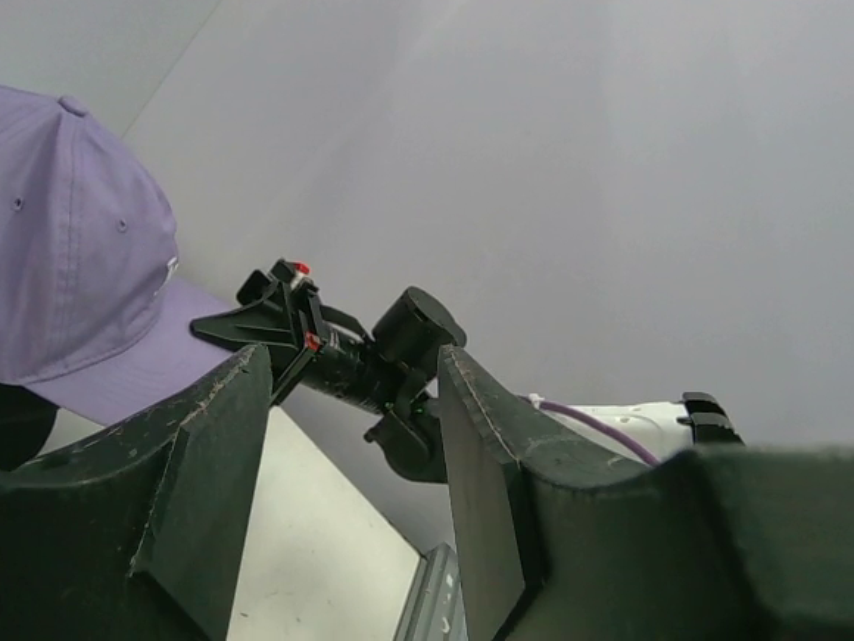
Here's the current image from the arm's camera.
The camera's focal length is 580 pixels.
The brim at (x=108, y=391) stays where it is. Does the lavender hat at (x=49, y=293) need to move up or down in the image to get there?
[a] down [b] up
a
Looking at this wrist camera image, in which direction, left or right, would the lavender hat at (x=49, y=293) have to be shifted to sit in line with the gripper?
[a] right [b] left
a
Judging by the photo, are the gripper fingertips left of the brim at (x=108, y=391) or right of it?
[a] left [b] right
b
